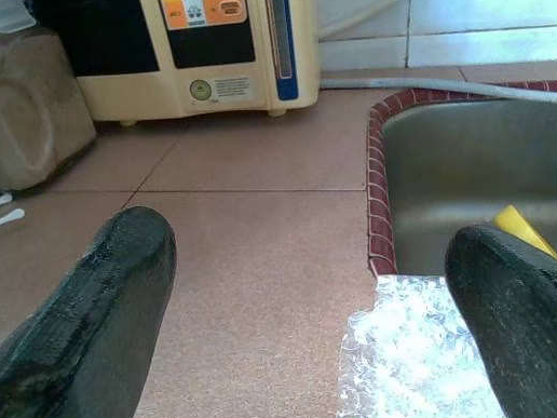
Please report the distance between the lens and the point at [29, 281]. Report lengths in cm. 26.9
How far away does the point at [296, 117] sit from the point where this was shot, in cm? 42.5
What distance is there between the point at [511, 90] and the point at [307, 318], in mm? 339
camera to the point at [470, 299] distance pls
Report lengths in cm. 9.1
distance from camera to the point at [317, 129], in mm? 399
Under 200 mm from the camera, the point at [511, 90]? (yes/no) no
